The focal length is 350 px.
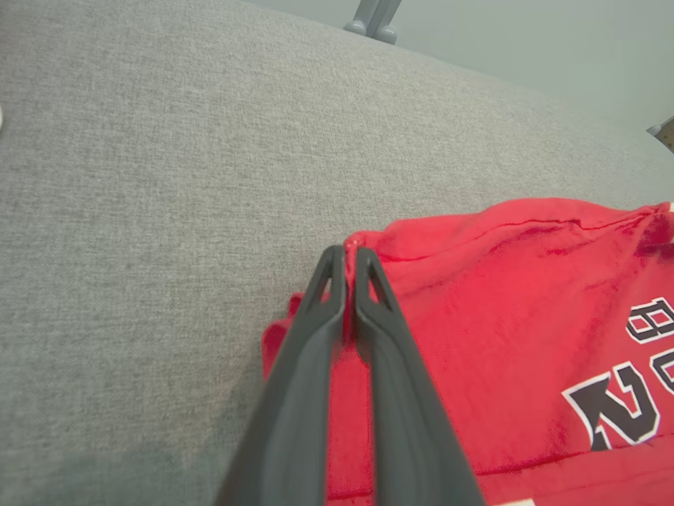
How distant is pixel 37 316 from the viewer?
103 millimetres

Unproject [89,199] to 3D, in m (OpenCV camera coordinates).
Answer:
(-0.091, -0.019, 0.124)

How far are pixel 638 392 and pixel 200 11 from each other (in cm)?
32.8

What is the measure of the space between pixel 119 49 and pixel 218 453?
0.607 feet

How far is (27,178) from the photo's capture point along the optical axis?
0.12 meters

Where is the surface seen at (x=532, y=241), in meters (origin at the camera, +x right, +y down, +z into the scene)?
(0.112, -0.006, 0.198)

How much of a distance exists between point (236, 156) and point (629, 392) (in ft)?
0.76

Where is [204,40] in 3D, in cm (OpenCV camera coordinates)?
(-7.5, -12.0, 19.1)

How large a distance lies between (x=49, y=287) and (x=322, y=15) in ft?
1.85

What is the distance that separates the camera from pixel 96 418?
9.9 cm

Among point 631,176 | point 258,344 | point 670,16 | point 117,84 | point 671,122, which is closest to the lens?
point 258,344

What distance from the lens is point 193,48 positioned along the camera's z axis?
7.25 inches

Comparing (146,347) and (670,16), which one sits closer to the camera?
(146,347)

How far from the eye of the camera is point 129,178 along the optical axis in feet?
0.44

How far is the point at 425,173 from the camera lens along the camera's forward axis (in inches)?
8.11

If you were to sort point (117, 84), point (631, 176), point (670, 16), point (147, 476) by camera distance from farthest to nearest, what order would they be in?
point (670, 16) → point (631, 176) → point (117, 84) → point (147, 476)

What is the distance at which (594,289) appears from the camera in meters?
0.20

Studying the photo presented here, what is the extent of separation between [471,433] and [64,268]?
159 millimetres

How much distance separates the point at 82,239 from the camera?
0.12 m

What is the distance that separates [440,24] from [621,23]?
0.37 m

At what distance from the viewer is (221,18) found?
0.21 meters

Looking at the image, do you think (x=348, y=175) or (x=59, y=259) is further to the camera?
(x=348, y=175)

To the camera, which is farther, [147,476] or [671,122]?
[671,122]
